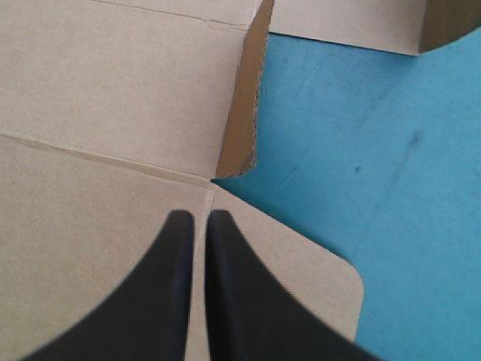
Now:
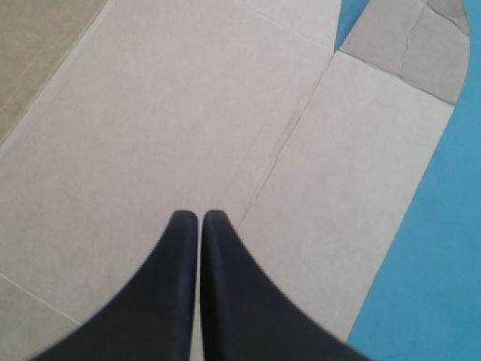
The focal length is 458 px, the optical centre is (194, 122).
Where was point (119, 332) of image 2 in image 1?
on the gripper
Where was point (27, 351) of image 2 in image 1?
out of view
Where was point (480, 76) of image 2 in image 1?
out of view
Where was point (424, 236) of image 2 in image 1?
out of view
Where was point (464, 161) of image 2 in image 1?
out of view
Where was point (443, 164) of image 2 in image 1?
out of view
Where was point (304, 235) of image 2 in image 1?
out of view
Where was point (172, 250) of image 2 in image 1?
on the gripper
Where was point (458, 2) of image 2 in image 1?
out of view
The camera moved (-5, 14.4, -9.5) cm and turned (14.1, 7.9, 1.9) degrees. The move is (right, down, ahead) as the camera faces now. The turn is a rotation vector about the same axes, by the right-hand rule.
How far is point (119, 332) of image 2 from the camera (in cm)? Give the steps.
Same point in image 1: it moves with the camera, so can't triangulate
Depth by eye ≈ 6.7 cm
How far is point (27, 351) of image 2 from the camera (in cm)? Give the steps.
Same point in image 1: out of view, so can't triangulate
Depth by eye ≈ 30.4 cm
